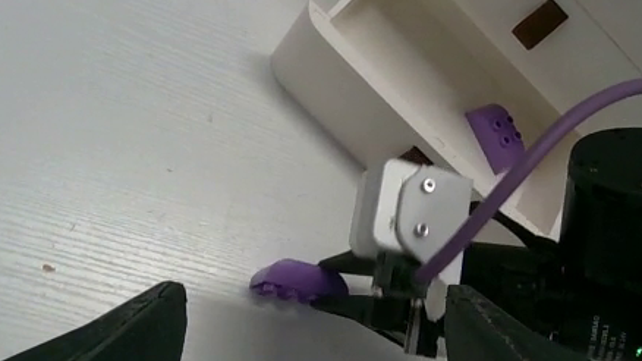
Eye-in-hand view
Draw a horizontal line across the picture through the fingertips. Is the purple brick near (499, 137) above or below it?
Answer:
above
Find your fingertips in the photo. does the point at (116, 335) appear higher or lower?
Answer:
lower
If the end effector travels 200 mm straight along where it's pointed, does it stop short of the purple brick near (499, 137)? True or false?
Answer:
true
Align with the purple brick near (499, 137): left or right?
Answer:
right
